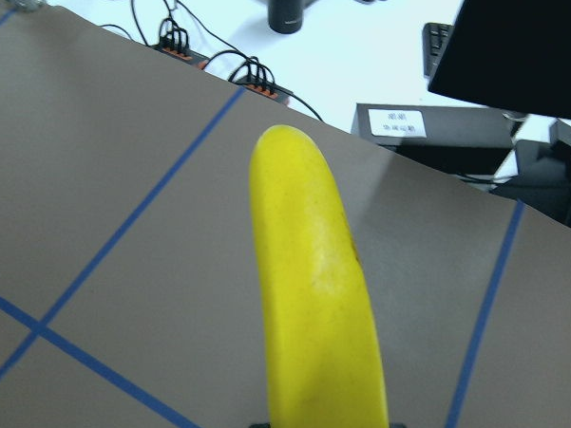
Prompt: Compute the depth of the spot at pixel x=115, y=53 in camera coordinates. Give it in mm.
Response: ~654 mm

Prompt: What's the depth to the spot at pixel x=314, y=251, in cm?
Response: ~13.8 cm

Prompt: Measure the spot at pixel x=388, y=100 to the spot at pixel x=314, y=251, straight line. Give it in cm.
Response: ~68.4 cm

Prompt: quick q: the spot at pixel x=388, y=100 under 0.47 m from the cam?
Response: Nope

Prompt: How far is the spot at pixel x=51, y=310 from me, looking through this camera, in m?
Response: ~0.459 m

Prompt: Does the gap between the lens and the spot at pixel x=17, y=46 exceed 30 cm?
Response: Yep

